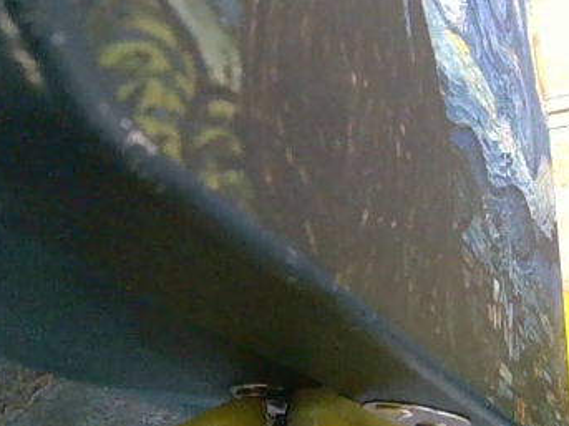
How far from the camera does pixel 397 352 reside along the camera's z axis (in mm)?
67

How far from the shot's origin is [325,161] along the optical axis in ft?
0.181

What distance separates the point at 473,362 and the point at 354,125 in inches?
1.60

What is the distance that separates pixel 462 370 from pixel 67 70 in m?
0.062

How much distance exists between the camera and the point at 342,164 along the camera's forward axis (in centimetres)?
5.8

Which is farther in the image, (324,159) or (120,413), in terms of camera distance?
(120,413)

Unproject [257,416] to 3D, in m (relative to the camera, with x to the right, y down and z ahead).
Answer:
(-0.003, 0.024, 0.079)

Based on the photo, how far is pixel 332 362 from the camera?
72 millimetres

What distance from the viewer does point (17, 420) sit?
0.109m

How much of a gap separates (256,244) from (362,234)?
15mm

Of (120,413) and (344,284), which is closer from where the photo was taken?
(344,284)

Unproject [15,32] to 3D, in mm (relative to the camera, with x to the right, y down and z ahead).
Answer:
(-14, -10, 34)

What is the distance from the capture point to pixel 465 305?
8.4 cm

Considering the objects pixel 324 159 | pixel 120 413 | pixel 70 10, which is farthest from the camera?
pixel 120 413

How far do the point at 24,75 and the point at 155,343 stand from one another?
0.045 meters

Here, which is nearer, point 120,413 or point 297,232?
point 297,232

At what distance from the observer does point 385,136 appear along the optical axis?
66mm

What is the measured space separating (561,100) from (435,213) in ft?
2.374

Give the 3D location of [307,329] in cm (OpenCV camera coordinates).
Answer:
(0.2, 1.1, 6.2)

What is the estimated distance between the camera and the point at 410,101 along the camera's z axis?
74mm

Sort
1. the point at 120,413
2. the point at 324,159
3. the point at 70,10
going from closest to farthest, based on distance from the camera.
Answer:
the point at 70,10
the point at 324,159
the point at 120,413

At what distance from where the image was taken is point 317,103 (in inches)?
2.15
